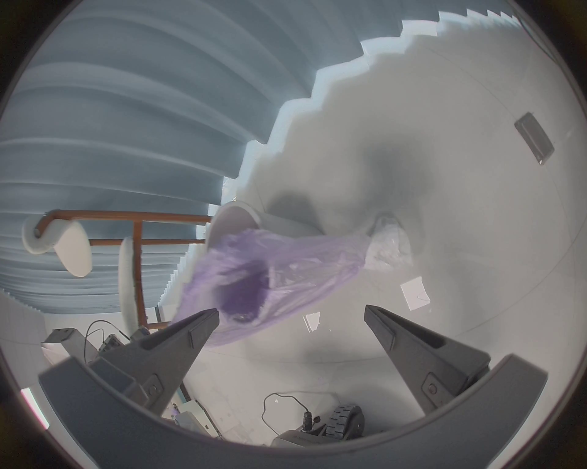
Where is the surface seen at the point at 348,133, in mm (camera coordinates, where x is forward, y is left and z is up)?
(365, -147, 270)

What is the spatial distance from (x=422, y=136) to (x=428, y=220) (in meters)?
0.19

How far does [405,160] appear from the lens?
0.29m

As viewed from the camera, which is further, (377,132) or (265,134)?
(265,134)

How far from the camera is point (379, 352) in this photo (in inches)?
11.18

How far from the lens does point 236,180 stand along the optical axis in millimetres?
667

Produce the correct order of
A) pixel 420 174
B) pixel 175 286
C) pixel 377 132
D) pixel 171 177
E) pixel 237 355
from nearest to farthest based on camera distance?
1. pixel 420 174
2. pixel 377 132
3. pixel 171 177
4. pixel 237 355
5. pixel 175 286

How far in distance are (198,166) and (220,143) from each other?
0.11 metres

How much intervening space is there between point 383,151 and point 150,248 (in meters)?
1.20

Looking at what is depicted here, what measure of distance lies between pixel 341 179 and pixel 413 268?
26.7 centimetres

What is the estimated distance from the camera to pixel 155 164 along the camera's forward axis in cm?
41.8

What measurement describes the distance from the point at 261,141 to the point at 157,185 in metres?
0.42

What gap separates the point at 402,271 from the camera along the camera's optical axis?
0.907 ft

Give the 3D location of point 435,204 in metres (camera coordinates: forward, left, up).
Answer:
(0.245, -0.282, 0.060)

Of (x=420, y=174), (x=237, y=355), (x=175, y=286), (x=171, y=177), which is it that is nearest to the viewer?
(x=420, y=174)

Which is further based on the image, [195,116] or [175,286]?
[175,286]

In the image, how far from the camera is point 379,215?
1.079ft

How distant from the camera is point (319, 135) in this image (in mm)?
416

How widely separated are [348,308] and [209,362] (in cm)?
113.7

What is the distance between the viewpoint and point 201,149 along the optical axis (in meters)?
0.45

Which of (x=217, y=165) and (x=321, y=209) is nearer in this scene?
(x=321, y=209)

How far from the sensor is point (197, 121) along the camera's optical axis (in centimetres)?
39.3

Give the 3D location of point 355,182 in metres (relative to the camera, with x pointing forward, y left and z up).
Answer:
(0.364, -0.154, 0.129)
